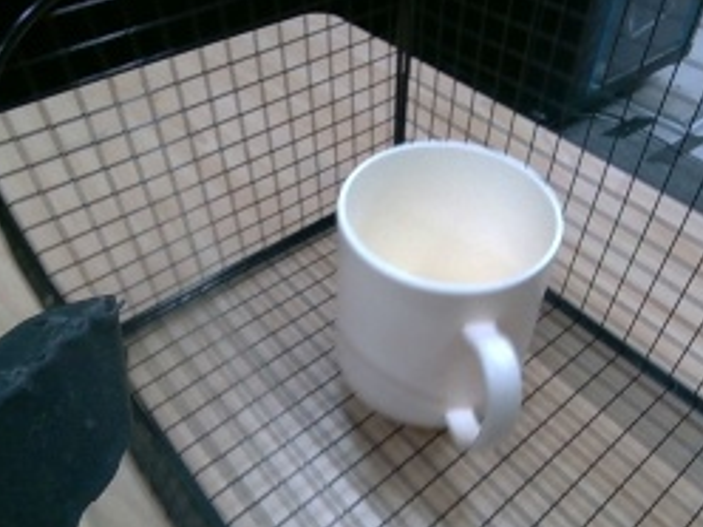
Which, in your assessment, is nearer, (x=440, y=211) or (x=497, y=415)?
(x=497, y=415)

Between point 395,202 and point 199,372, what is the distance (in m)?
0.119

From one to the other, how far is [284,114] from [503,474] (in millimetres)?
298

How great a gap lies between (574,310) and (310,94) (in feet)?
0.886

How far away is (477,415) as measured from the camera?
0.239 m

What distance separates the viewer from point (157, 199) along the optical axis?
1.237 ft

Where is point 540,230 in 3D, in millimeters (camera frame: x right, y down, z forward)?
(74, -13, 238)

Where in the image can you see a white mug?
[440,279]

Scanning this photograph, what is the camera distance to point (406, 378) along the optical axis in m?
0.228

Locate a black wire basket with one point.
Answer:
[202,151]

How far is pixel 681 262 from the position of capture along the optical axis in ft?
1.083

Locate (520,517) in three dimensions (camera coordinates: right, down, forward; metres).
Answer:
(0.066, 0.099, 0.234)

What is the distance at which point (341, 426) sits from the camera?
264mm

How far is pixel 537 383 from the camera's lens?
277mm

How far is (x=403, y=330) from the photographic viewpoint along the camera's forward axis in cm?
21.2

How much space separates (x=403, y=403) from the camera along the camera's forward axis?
24.0cm

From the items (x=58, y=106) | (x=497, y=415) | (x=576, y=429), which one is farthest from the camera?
(x=58, y=106)

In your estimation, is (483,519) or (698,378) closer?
(483,519)

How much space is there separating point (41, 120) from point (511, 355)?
391 millimetres
